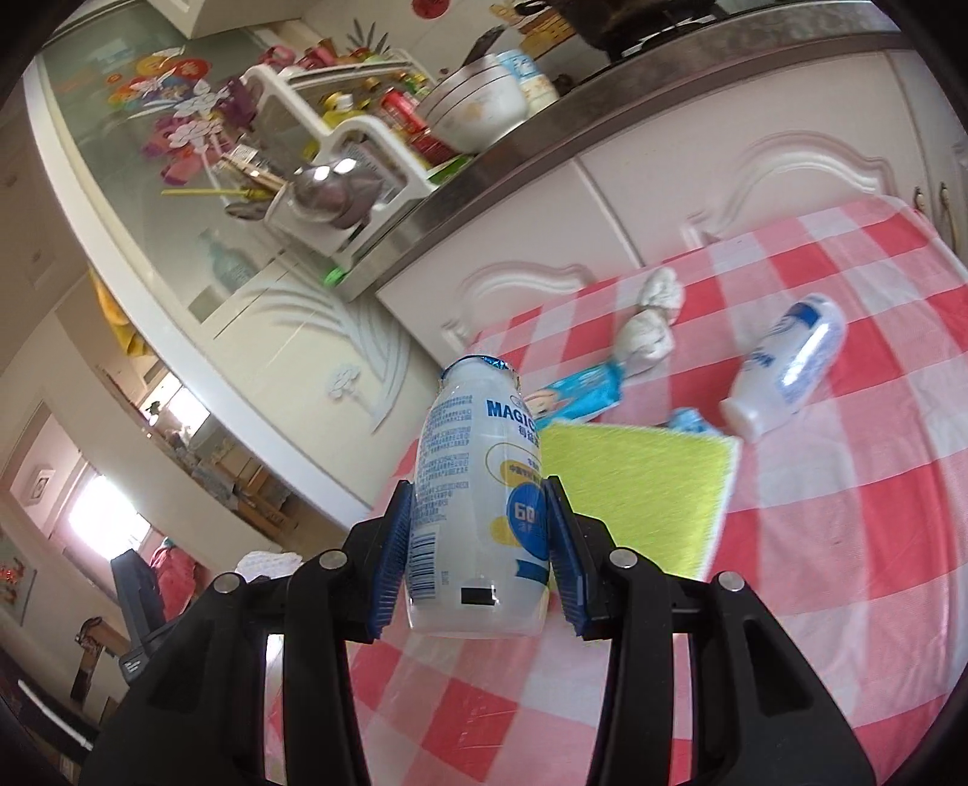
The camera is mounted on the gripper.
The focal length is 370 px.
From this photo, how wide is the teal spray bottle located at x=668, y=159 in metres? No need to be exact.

I don't see any teal spray bottle in this image.

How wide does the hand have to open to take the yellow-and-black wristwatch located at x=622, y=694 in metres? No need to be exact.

This photo doesn't show any yellow-and-black wristwatch.

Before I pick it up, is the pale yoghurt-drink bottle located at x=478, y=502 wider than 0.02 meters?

Yes.

